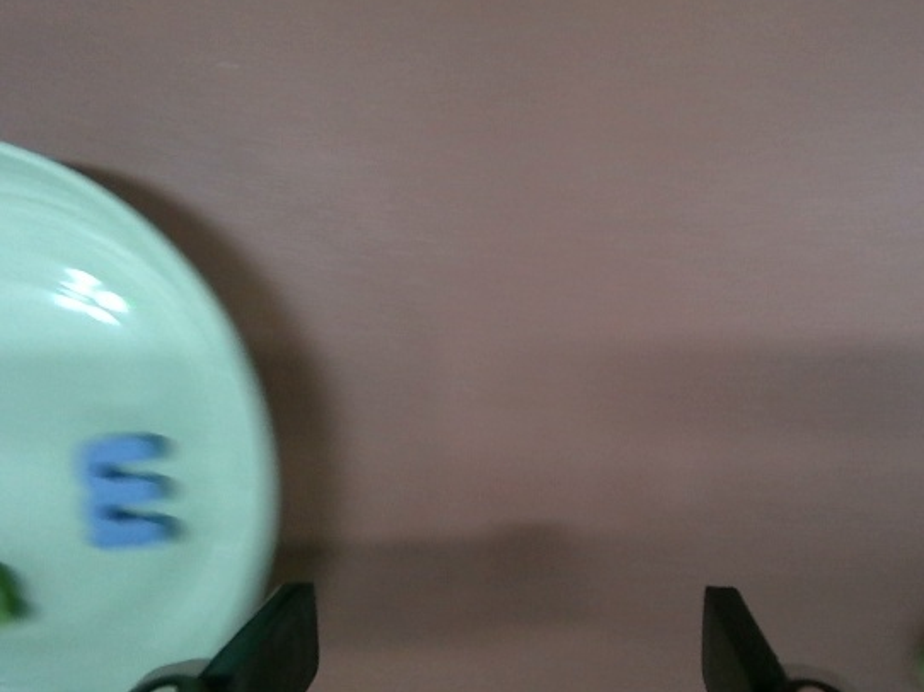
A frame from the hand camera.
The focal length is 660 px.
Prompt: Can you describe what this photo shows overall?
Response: A pale green, shiny round dish sits at the left edge on a plain brownish surface, with a blue letter-shaped piece and a bit of something green on it. Two dark gripper fingers reach in from the bottom, and most of the surface to the right is empty apart from soft shadows.

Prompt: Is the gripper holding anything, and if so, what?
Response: No, it looks empty

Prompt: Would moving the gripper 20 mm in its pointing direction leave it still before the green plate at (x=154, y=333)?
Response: Yes.

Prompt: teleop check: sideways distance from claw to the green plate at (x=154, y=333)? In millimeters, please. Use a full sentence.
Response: The off-center distance of the green plate at (x=154, y=333) from the gripper centerline is 116 mm to the left.

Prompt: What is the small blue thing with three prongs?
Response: A letter E

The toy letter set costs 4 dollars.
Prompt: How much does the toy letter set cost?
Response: 4 dollars

